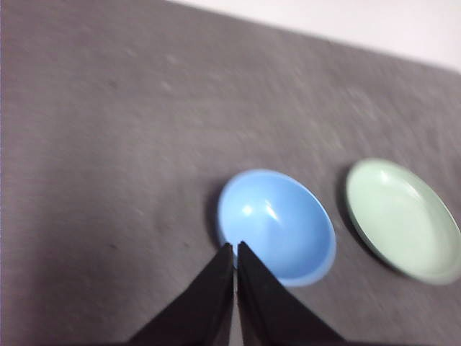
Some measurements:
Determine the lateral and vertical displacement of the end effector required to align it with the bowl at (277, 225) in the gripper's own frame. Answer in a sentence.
The sideways and vertical offset from the gripper's axis to the bowl at (277, 225) is 5.1 cm right and 13.1 cm down.
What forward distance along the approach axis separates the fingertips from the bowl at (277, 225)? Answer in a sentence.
In the pointing direction, the distance still to close between the jaws and the bowl at (277, 225) is 25.2 cm.
